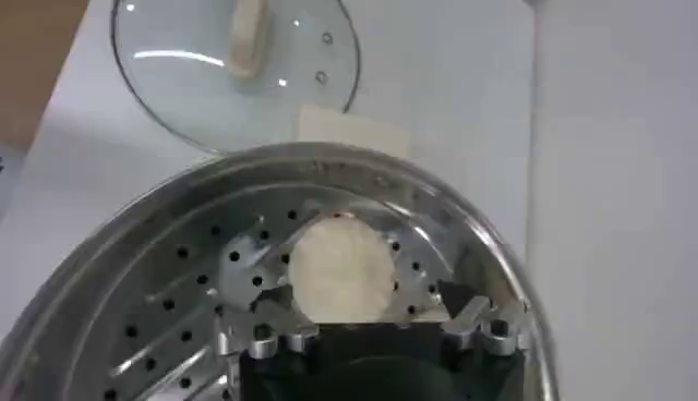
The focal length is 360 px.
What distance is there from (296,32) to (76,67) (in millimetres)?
247

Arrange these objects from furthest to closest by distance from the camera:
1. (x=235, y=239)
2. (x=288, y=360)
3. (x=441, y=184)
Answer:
(x=235, y=239) → (x=441, y=184) → (x=288, y=360)

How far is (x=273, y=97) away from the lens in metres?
0.429

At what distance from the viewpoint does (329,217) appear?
0.814ft

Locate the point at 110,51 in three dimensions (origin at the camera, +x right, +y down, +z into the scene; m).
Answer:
(-0.264, -0.169, 0.385)

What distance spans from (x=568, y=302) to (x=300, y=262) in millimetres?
382

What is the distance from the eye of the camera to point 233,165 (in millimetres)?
179

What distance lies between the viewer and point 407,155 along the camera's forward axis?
24.0 centimetres

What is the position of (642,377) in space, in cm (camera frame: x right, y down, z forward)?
(28.6, 16.8, 34.5)

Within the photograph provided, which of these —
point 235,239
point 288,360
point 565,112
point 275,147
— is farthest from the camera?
point 565,112

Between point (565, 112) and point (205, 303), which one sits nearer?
point (205, 303)

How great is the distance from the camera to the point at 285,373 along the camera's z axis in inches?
4.43

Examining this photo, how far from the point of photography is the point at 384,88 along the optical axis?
480 millimetres

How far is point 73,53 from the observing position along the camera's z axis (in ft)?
1.229

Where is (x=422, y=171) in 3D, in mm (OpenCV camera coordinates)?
(42, -20, 210)

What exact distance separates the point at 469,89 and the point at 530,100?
0.375ft

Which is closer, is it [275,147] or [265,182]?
[275,147]

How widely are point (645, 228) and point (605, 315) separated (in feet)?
0.341

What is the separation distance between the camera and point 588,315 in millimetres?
412

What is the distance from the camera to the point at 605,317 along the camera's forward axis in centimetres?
39.1

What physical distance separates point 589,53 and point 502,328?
1.702 feet

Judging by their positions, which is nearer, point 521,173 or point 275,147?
point 275,147

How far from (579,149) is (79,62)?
2.001 feet
